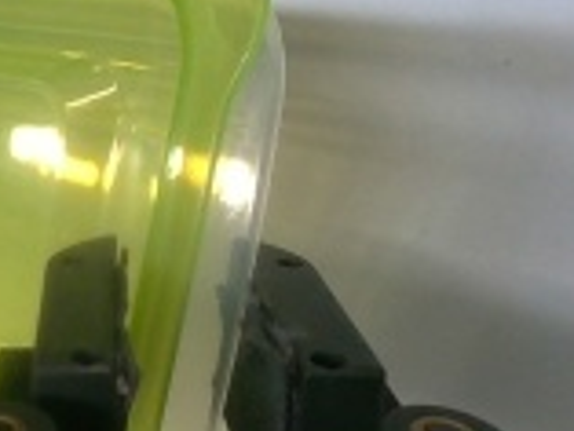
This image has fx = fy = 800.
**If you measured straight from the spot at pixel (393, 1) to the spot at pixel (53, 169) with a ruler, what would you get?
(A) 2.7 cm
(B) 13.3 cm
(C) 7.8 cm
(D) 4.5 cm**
(C) 7.8 cm

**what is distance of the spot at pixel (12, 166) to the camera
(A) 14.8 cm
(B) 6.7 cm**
(A) 14.8 cm

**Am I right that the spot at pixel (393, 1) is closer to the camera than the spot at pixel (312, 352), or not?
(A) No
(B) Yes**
(A) No

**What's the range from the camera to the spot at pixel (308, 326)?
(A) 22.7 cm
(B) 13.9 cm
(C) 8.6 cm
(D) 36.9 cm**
(C) 8.6 cm

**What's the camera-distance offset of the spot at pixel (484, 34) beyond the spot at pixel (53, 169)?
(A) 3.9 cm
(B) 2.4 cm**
(B) 2.4 cm

